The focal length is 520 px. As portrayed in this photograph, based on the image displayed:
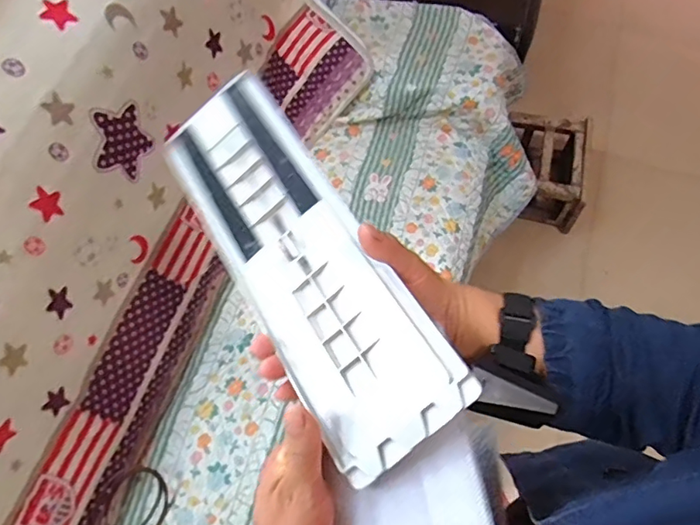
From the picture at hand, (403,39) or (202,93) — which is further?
(403,39)

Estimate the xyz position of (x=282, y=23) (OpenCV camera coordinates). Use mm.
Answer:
(-144, -517, 1146)

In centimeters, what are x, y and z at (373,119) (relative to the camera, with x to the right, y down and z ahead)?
(5.8, -34.1, 124.2)

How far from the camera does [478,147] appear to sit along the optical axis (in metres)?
1.250

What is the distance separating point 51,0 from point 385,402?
0.818 m

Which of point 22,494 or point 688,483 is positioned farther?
point 22,494

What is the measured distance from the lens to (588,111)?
1799mm

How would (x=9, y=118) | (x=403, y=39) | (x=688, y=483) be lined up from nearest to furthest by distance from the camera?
1. (x=688, y=483)
2. (x=9, y=118)
3. (x=403, y=39)

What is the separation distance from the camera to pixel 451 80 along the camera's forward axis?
1.152m

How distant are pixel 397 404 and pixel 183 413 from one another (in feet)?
2.661

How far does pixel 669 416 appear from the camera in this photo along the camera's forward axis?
33.9cm

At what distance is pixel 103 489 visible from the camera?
94.0 cm

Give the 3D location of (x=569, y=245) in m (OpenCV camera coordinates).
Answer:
(0.687, -0.055, 1.577)

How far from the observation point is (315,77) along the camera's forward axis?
1193 mm

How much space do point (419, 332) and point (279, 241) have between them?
0.449 ft

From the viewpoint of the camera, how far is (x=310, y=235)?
397 millimetres

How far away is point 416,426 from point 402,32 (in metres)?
1.075

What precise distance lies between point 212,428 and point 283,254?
0.722 m

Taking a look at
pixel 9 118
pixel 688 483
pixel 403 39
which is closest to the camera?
pixel 688 483

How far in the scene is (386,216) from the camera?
3.882 feet

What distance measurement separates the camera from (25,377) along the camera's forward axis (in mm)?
811

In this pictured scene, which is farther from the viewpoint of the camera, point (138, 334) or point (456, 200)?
point (456, 200)

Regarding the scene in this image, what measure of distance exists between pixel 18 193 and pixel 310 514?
68.4 cm
